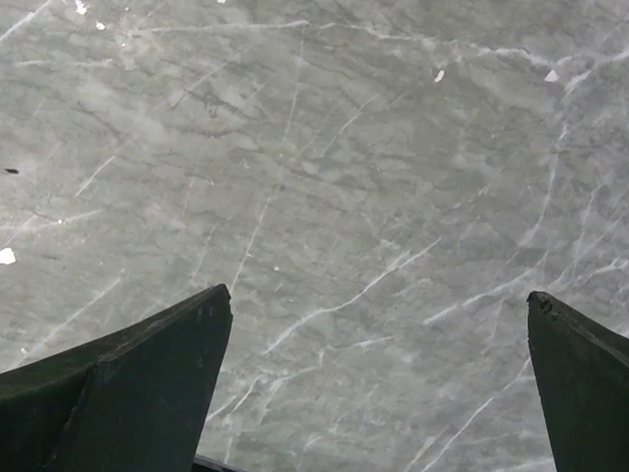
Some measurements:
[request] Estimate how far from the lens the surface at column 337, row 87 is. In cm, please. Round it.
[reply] 30
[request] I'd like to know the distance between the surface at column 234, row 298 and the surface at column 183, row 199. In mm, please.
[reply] 65
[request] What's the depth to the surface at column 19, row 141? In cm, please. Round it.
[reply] 29
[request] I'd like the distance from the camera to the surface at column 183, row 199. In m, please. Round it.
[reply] 0.30
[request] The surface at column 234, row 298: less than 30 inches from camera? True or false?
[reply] true
